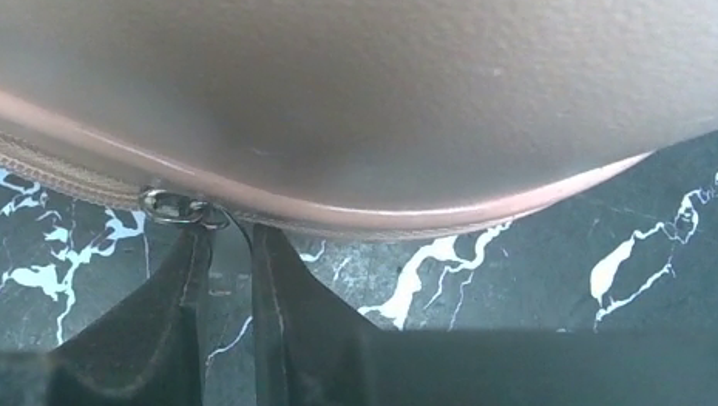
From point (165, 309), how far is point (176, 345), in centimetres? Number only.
1.2
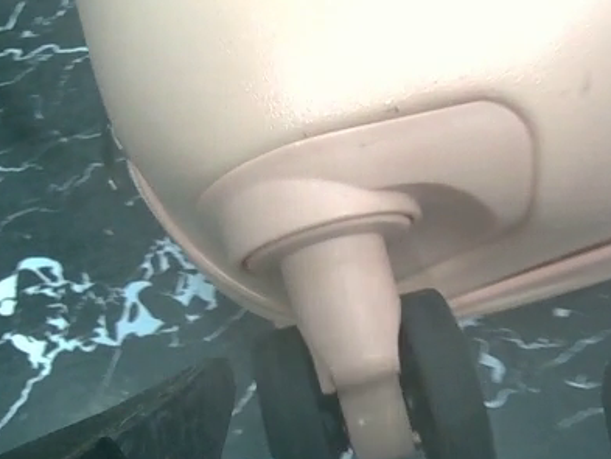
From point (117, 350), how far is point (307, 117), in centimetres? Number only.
24.4
